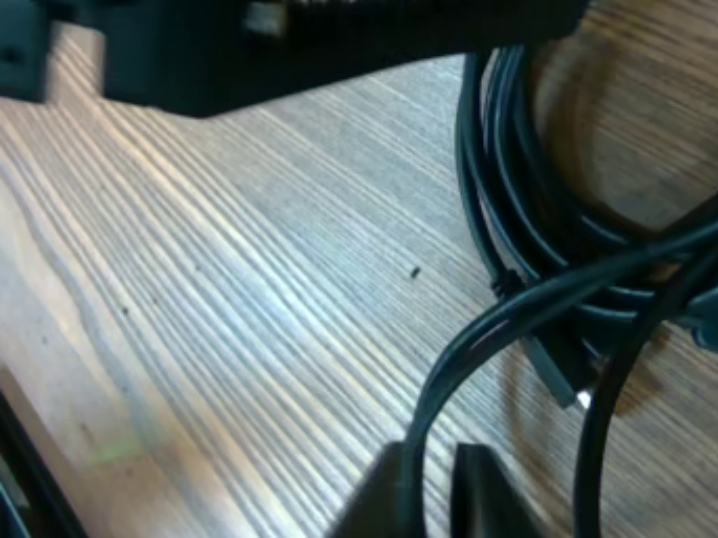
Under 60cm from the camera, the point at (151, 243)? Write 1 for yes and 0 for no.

1

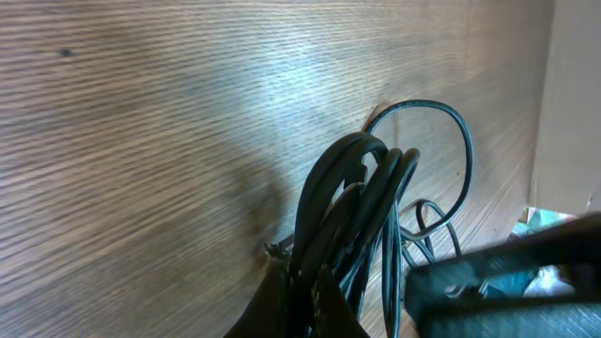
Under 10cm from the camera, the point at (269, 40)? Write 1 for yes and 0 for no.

0

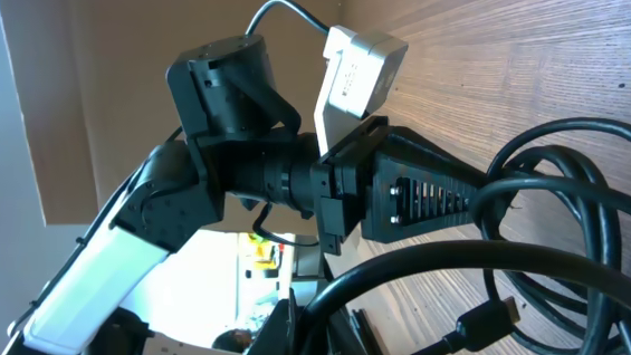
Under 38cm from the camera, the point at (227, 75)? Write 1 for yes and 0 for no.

1

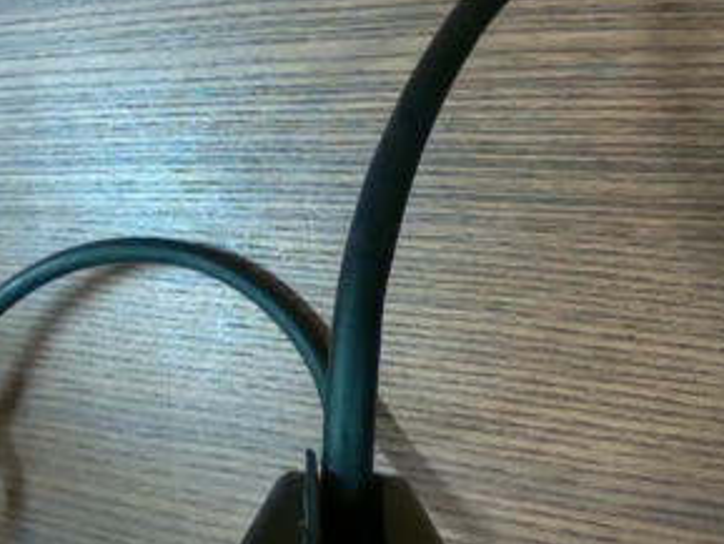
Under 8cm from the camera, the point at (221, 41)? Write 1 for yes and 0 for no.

0

